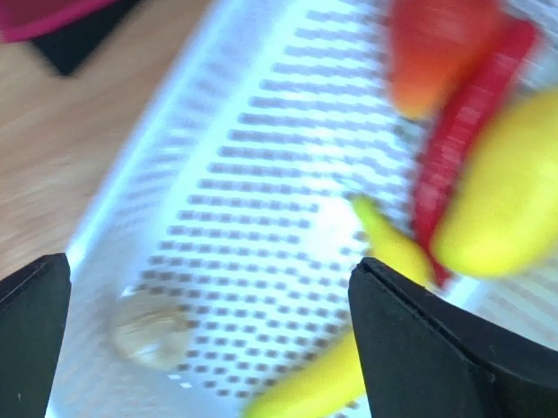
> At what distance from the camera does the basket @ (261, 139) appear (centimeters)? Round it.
Depth: 36 centimeters.
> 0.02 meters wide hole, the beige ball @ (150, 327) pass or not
no
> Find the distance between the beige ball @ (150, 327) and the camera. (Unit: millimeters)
344 millimeters.
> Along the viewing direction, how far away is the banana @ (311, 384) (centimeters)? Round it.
The camera is 35 centimeters from the banana @ (311, 384).
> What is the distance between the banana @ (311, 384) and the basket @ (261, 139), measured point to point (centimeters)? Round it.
15 centimeters or so.
